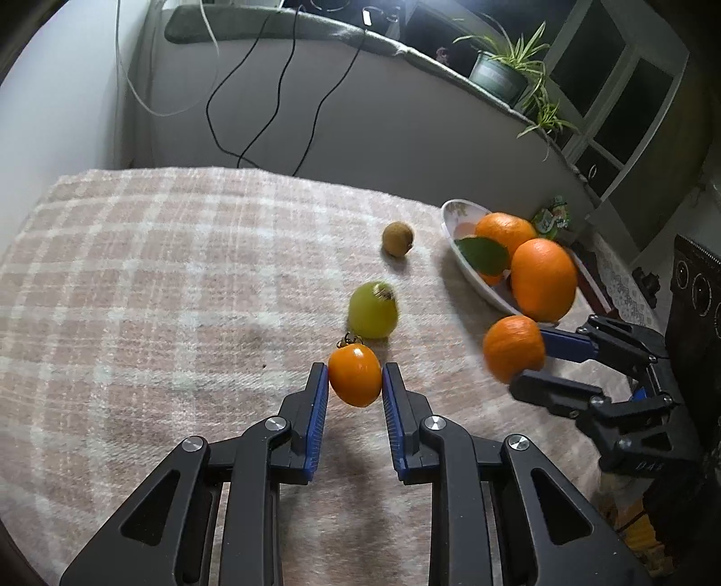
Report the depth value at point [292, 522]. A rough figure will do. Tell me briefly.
93 millimetres from the camera.
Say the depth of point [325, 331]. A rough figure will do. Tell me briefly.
About 168 millimetres.
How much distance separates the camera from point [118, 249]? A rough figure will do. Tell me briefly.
Maybe 138 millimetres.
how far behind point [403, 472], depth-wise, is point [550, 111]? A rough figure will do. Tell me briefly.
My estimate is 314 millimetres.
